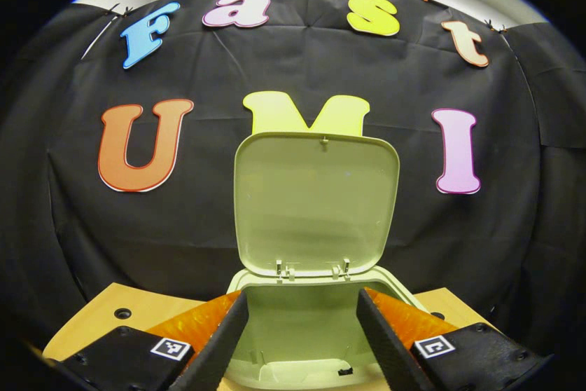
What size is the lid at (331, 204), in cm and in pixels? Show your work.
Actual size ≈ 17.2 cm
Edges: (234, 204), (393, 204)
Size in the image = 393 − 234 = 159 px
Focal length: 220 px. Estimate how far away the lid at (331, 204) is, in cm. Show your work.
Depth = focal length × actual size ÷ size in the image = 220 × 17.2 ÷ 159 = 23.8 cm
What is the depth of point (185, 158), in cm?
49.1
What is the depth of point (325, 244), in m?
0.25
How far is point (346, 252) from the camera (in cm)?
25.1
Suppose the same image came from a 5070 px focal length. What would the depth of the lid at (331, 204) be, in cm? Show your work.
Depth = focal length × actual size ÷ size in the image = 5070 × 17.2 ÷ 159 = 548.5 cm
